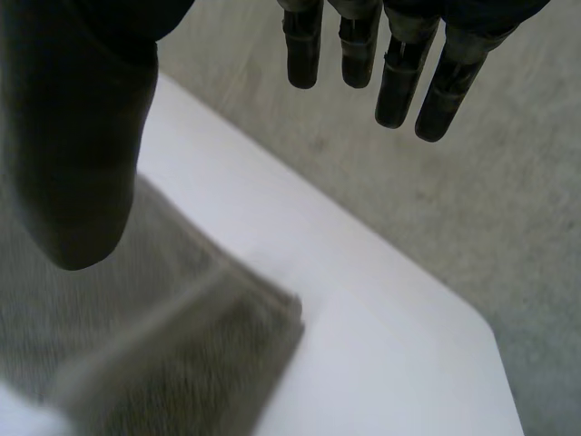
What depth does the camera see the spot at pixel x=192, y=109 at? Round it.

about 0.66m

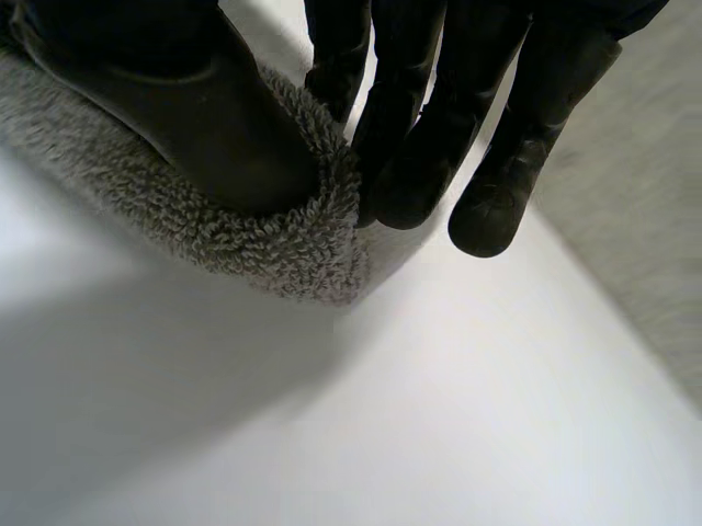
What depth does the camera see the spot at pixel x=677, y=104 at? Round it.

about 0.50m

